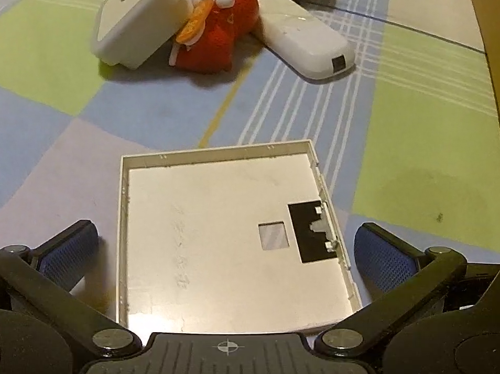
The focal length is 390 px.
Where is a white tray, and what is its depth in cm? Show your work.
Position in the image: (194, 264)
Endpoints: (117, 253), (341, 234)
Span in the image = √((341 − 117)² + (253 − 234)²) = 225 px
Actual span ≈ 9.1 cm
Depth = focal length × actual span ÷ span in the image = 390 × 9.1 ÷ 225 = 15.8 cm
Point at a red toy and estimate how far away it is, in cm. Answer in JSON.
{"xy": [226, 10], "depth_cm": 20.5}
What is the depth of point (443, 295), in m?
0.073
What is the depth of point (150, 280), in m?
0.143
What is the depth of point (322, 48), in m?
0.220
